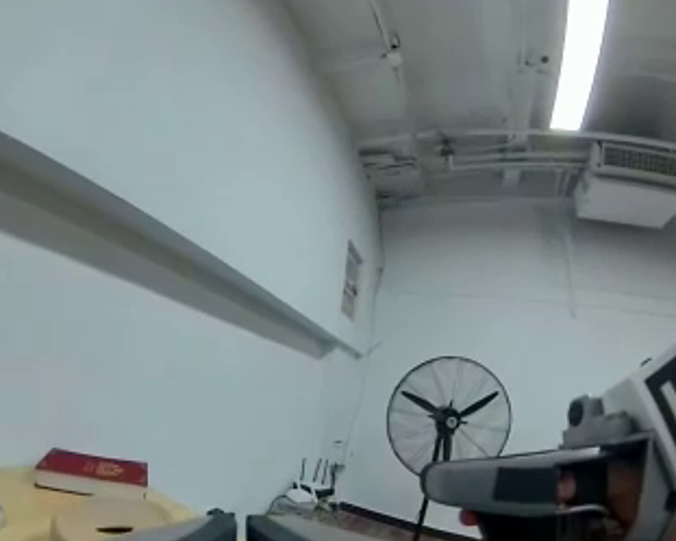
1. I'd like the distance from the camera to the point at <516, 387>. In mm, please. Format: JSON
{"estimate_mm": 2829}
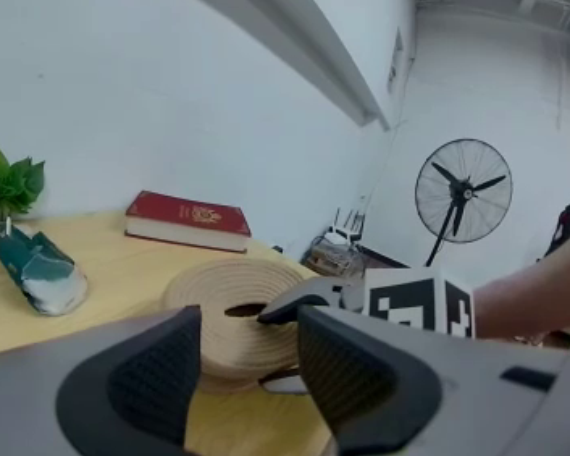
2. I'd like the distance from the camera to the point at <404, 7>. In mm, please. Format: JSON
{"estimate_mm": 1625}
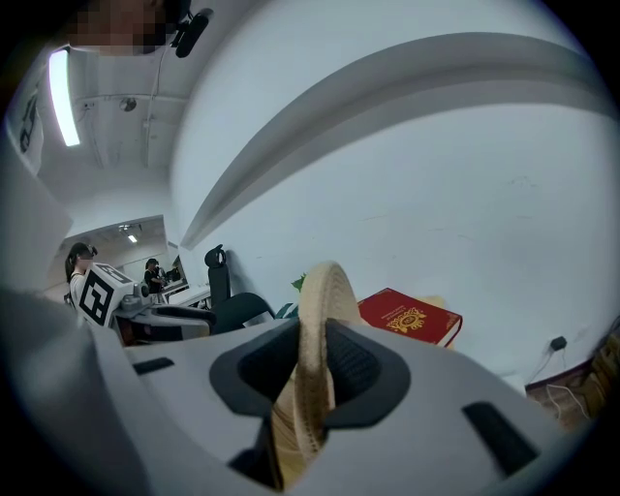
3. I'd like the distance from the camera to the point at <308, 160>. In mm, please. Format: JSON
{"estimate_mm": 557}
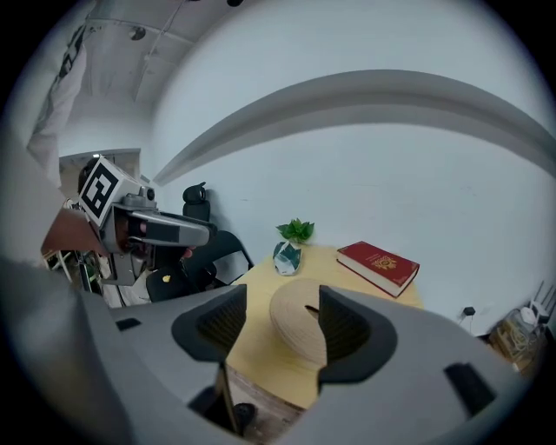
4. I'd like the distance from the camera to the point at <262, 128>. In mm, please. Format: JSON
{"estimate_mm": 684}
